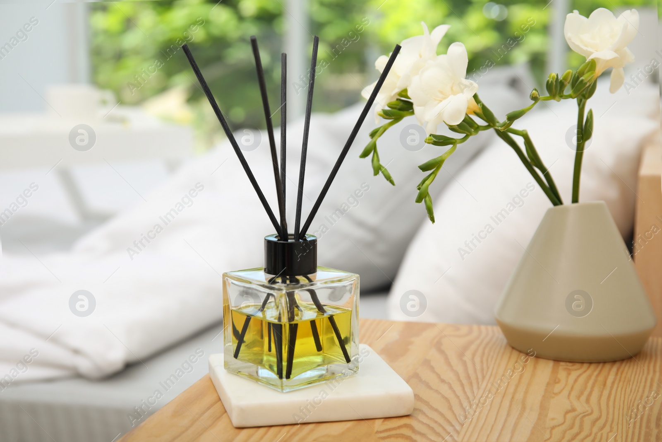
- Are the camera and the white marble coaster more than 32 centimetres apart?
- Yes.
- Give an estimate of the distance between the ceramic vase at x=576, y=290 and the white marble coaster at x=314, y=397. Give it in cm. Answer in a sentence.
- The direct distance between the ceramic vase at x=576, y=290 and the white marble coaster at x=314, y=397 works out to 20.3 centimetres.
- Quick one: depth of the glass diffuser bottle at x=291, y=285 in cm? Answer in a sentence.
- The camera depth at the glass diffuser bottle at x=291, y=285 is 52.8 centimetres.
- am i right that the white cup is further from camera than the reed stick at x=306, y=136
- Yes.
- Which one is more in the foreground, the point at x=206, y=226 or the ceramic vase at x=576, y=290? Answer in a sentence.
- Weighing the point at x=206, y=226 against the ceramic vase at x=576, y=290 for camera distance, the nearer is the ceramic vase at x=576, y=290.
